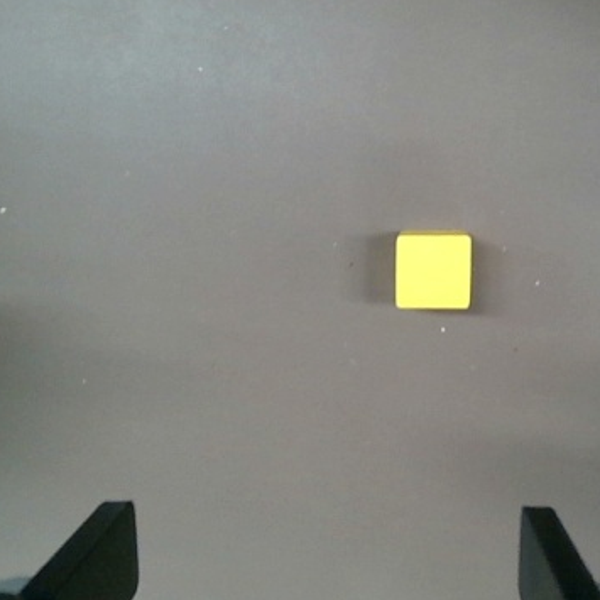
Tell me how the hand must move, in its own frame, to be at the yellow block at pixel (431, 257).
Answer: 2 inches right, 2 inches up, 11 inches forward
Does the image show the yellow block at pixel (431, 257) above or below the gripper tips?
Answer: above
